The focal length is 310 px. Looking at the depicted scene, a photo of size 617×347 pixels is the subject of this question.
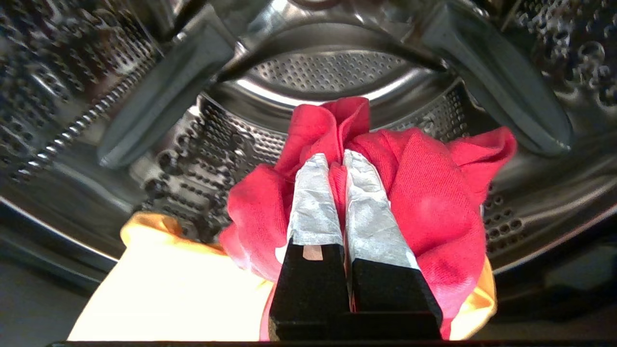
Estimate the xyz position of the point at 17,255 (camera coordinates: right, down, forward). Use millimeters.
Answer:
(-197, 54, 207)

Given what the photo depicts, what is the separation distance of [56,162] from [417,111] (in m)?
0.511

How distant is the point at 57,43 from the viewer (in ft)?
1.164

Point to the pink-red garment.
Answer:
(424,192)

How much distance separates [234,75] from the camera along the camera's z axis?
0.578m

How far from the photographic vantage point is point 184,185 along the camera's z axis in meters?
0.442

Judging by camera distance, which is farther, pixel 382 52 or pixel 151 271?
pixel 382 52

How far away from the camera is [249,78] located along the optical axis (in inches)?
22.91

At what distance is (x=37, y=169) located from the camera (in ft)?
1.062

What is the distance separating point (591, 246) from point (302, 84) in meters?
0.493

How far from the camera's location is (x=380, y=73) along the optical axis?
0.555m

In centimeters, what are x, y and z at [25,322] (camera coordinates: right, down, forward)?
(-18.1, 9.4, 19.7)

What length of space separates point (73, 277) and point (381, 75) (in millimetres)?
516

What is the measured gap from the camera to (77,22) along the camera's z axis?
1.242 ft

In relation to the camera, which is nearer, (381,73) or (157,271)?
(157,271)

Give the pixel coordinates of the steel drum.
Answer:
[328, 73]

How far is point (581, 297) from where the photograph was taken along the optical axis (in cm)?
16.7
